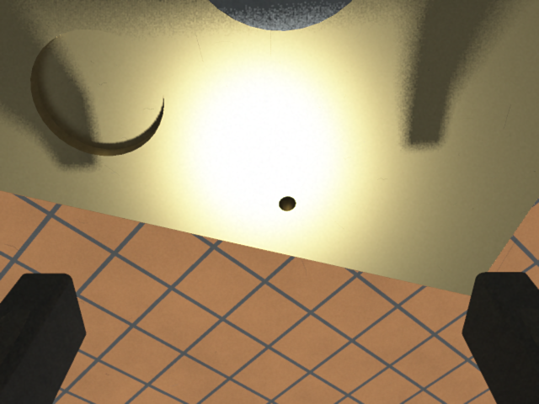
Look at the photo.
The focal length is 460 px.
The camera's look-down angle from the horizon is 60 deg.
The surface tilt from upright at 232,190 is 90 deg.
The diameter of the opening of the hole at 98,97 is 0.03 m.
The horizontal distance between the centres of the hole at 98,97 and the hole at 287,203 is 0.06 m.
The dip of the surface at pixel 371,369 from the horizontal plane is 0 deg.
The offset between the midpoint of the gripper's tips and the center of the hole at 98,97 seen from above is 0.05 m.
